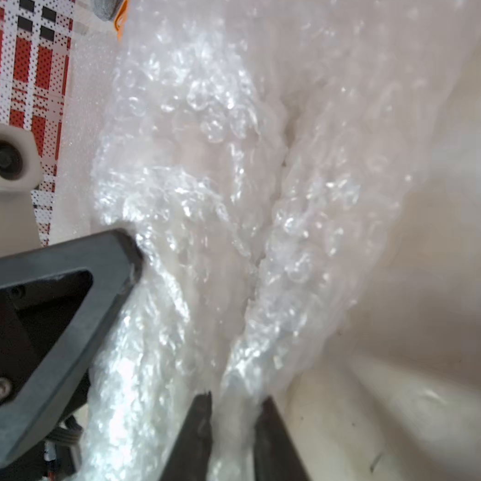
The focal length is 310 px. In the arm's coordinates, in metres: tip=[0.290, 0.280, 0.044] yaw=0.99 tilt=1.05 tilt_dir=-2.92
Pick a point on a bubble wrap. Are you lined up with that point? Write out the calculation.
Bubble wrap: at (251, 95)
Going straight down, the gripper lands at: (301, 399)
Error right in the image ≈ 0.019 m (as if seen from straight overhead; perspective puts the point's pixel left of the landing spot)
Error up in the image ≈ 0.090 m
Image right, in the arm's axes = (cos(yaw), sin(yaw)) = (cos(0.99), sin(0.99)) = (0.549, 0.836)
Image up, in the arm's axes = (-sin(yaw), cos(yaw)) = (-0.836, 0.549)
Move = error right · image right + error up · image up = 0.019 · (0.549, 0.836) + 0.090 · (-0.836, 0.549) = (-0.065, 0.065) m
Goal = tip + move = (0.290, 0.280) + (-0.065, 0.065) = (0.225, 0.345) m
Distance to move = √((-0.065)² + 0.065²) = 0.092 m
Lined up (within 0.02 m)? 0.092 ≥ 0.02, so no
